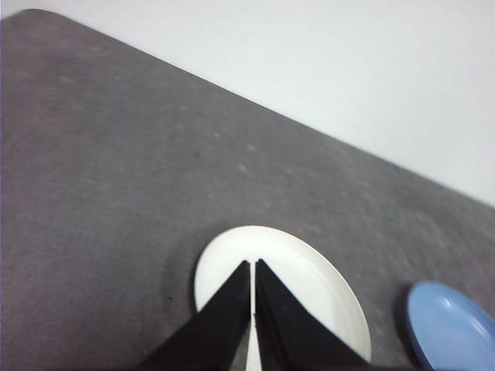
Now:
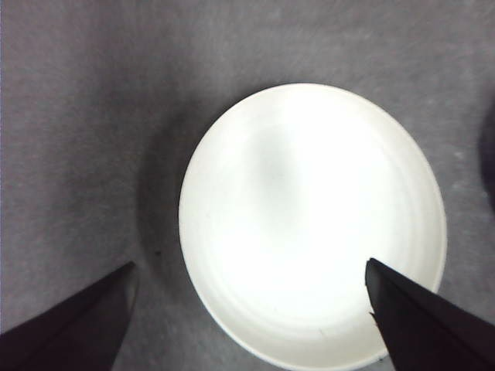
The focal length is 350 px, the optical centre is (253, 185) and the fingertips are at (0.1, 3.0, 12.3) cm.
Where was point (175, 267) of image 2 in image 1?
[179, 311]
